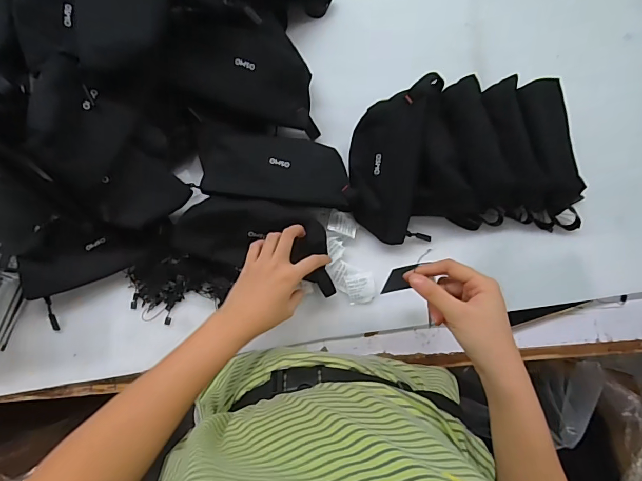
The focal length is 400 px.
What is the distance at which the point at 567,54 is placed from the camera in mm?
643

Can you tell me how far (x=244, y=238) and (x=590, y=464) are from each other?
83.2 centimetres

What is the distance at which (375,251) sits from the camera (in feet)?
1.833

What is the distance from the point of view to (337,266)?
0.552 m

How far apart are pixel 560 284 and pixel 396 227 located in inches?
9.95

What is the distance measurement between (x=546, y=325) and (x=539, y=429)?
0.881 feet

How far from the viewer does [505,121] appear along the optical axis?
52.6 centimetres

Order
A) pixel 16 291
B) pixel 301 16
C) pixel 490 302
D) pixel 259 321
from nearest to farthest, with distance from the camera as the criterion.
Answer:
pixel 490 302
pixel 259 321
pixel 16 291
pixel 301 16

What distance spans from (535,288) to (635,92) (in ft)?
1.128

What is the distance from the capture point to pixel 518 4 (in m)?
0.653

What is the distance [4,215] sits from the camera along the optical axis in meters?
0.537

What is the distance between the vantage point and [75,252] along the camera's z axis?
531 millimetres

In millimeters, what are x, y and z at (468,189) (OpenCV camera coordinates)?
(194, -66, 514)

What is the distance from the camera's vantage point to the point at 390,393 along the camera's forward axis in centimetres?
37.1

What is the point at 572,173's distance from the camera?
1.647 feet

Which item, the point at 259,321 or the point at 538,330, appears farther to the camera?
the point at 538,330

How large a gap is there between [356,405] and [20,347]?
18.81 inches

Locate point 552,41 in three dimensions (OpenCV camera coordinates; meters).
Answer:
(0.380, -0.324, 0.650)

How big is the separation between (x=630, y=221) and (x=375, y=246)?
398mm

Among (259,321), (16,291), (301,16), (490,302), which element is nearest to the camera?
(490,302)

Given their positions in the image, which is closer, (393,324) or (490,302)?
(490,302)

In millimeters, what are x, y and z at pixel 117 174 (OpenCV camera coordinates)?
(-245, -78, 498)

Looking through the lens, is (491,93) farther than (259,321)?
Yes
